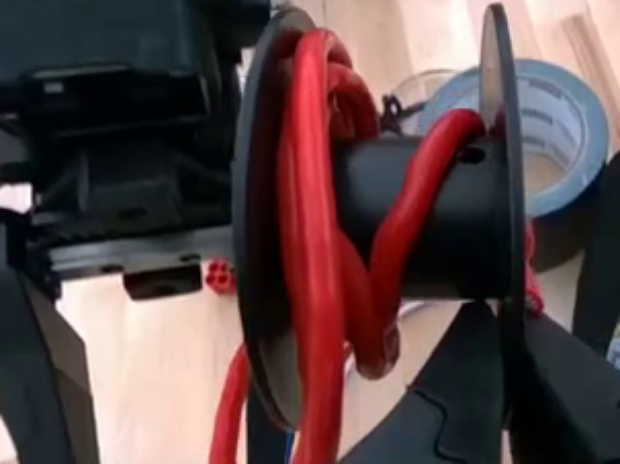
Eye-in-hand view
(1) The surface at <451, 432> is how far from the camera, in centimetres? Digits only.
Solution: 6.3
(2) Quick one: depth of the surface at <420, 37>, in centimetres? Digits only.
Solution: 49.5
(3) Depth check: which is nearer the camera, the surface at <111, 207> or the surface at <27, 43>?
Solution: surface at <27, 43>
